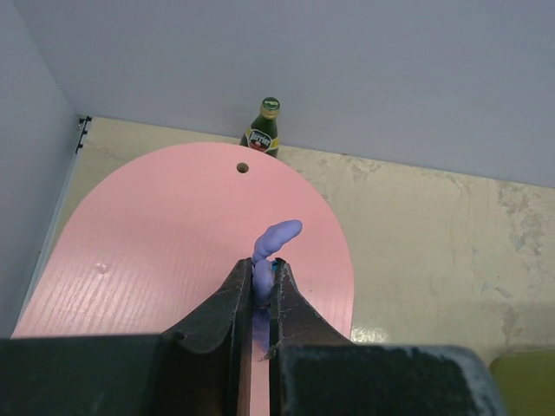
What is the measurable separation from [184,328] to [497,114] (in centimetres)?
65.4

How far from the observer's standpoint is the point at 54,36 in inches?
18.41

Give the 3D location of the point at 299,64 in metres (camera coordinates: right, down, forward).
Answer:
(0.024, -0.215, 0.494)

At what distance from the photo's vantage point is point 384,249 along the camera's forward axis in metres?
0.639

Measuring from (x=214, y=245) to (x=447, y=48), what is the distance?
1.432 feet

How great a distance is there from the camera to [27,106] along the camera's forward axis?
48.0 cm

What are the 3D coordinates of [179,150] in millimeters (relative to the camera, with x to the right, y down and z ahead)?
(-68, -40, 222)

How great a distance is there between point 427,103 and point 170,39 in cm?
41.0

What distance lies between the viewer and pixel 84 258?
183mm

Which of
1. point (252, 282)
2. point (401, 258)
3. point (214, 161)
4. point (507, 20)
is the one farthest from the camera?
point (401, 258)

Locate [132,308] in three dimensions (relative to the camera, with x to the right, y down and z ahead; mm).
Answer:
(-81, 53, 181)

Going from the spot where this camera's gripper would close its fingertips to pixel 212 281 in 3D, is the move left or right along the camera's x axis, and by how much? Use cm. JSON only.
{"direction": "left", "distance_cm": 3.3}

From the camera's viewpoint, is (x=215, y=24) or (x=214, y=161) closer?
(x=214, y=161)

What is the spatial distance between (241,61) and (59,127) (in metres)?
0.340

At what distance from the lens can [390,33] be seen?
1.435ft

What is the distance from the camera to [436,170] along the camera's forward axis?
0.737m

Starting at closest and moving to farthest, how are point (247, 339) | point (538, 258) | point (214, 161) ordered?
point (247, 339) → point (214, 161) → point (538, 258)

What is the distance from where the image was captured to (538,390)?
1.557 ft

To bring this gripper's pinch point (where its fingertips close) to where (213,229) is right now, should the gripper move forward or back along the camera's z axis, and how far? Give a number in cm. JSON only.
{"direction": "forward", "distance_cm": 6.1}

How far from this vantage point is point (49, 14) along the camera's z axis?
0.436m

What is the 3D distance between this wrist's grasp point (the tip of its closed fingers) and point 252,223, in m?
0.072

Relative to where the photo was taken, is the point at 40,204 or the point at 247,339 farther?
the point at 40,204

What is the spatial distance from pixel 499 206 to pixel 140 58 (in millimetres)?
759

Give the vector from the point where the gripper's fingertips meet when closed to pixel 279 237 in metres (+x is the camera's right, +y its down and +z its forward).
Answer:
(0.007, -0.014, -0.016)

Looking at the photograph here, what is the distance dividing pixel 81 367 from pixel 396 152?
2.344ft

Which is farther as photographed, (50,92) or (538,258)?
(538,258)

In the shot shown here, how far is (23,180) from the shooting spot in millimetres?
494
